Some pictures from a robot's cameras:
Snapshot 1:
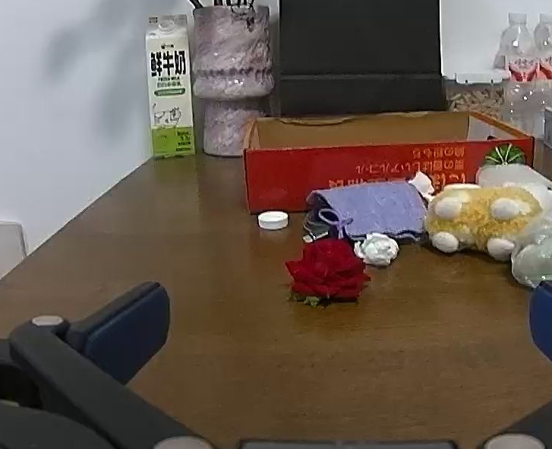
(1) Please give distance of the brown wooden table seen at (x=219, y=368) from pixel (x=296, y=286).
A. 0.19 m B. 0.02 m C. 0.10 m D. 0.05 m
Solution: C.
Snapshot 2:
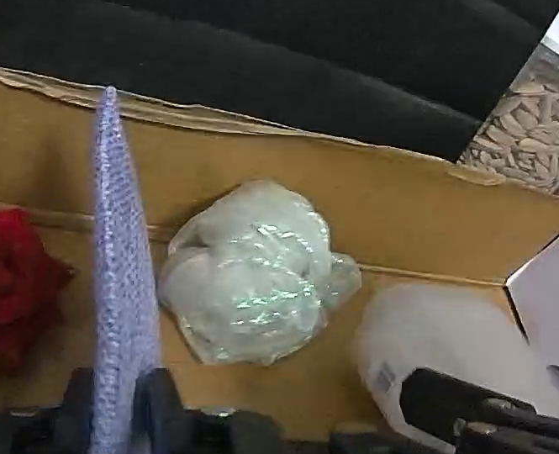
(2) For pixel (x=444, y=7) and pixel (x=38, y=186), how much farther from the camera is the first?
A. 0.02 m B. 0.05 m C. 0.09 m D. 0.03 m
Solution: B.
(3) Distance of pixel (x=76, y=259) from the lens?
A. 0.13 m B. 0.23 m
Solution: B.
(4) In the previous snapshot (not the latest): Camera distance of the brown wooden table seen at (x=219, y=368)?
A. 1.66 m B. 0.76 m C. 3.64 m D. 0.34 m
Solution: D.
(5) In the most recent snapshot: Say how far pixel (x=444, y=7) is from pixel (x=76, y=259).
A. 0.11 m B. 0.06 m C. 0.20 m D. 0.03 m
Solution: C.
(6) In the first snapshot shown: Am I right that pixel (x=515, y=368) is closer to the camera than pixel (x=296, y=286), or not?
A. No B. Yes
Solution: B.
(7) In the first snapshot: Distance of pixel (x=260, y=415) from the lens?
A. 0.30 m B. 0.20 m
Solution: A.
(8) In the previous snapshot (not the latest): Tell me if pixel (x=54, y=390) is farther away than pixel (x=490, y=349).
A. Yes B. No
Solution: B.
